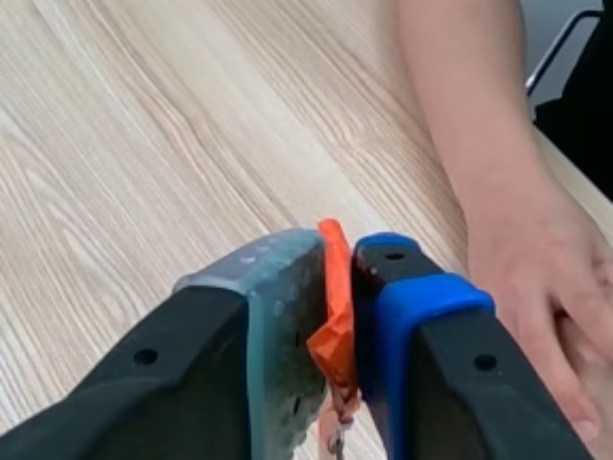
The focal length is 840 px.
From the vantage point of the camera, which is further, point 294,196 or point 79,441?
point 294,196

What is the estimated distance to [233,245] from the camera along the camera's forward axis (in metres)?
0.504

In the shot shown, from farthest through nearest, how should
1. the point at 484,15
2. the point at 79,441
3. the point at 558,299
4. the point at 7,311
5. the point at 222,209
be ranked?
the point at 484,15, the point at 222,209, the point at 7,311, the point at 558,299, the point at 79,441

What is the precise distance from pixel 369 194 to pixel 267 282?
1.420 feet

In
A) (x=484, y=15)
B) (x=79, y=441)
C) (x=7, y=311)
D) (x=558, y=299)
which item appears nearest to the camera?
(x=79, y=441)

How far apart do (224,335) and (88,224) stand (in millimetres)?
424

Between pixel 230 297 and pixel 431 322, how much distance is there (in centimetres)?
2.4

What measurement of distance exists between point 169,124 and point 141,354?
1.562 feet

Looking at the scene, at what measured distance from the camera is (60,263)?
0.487 m

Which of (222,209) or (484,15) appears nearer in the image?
(222,209)

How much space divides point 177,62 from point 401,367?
515 mm

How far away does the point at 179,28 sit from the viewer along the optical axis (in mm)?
612

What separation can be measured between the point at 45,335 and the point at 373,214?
0.203m

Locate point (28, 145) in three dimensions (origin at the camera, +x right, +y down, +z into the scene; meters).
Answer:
(-0.167, -0.051, 0.535)

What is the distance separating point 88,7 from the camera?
61.3 cm

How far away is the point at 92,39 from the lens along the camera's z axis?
23.46 inches

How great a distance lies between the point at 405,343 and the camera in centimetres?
10.1

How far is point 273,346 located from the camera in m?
0.110

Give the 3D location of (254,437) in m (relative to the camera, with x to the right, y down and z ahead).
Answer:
(-0.006, 0.026, 0.108)

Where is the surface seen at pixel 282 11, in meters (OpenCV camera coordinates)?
(-0.017, -0.163, 0.634)

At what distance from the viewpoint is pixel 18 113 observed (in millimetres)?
549

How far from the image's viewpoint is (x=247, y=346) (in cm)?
10.3
